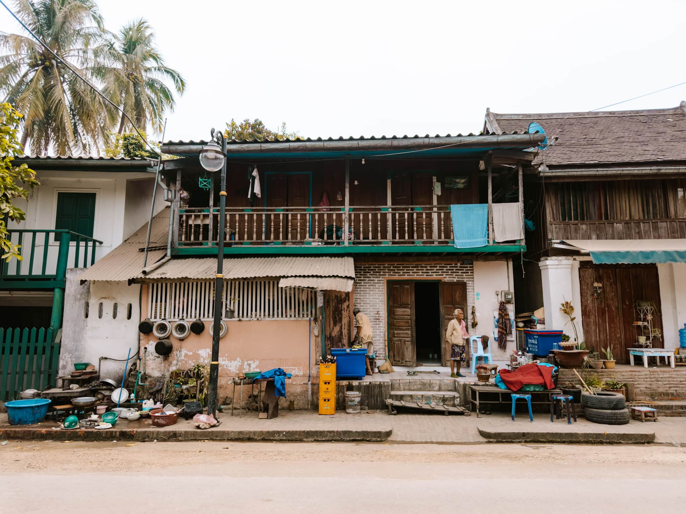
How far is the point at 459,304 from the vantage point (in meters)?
11.4

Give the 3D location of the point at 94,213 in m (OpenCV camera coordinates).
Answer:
(-6.92, -1.22, 11.80)

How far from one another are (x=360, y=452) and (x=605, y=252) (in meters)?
7.48

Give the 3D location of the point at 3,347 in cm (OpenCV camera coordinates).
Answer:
(-787, 210, 983)

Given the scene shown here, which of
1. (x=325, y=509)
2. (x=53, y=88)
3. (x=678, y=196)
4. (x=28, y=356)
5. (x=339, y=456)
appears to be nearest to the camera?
(x=325, y=509)

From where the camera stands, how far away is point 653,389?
9492 mm

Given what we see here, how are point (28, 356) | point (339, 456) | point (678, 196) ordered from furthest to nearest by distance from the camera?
point (678, 196), point (28, 356), point (339, 456)

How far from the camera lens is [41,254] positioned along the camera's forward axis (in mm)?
11320

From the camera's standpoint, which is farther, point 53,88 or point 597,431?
point 53,88

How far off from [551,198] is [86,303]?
12338 mm

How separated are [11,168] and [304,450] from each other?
28.2ft

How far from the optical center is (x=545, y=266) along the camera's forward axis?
37.4 ft

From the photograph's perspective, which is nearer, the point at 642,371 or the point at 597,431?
the point at 597,431

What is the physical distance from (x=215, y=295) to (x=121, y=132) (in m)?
17.0

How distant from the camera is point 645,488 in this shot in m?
4.87

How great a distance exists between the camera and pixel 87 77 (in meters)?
18.3

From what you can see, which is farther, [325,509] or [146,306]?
[146,306]

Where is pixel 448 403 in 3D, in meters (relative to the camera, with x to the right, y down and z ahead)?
(2.29, 3.18, 9.18)

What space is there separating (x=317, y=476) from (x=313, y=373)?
13.9ft

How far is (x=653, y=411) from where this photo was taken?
844 cm

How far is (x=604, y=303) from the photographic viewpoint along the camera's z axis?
1141 centimetres

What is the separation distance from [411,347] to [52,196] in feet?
35.4

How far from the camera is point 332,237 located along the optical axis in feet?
37.5
